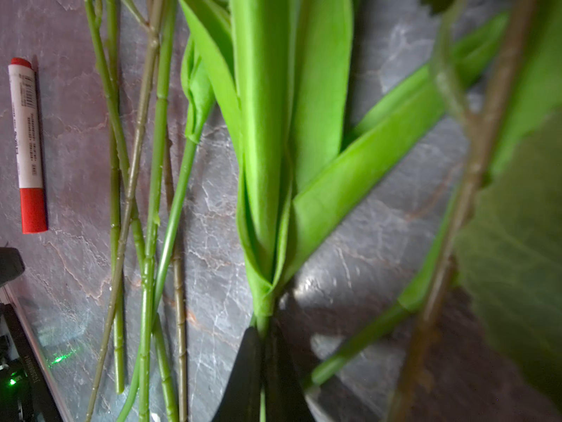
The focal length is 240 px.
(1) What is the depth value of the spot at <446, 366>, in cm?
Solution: 7.4 cm.
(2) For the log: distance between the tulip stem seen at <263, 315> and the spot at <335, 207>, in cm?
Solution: 4.4 cm.
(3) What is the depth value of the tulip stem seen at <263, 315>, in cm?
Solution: 8.6 cm.
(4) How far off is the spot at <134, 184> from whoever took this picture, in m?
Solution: 0.129 m.
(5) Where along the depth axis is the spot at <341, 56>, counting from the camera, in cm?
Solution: 6.8 cm.
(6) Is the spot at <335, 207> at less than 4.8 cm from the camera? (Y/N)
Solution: N.
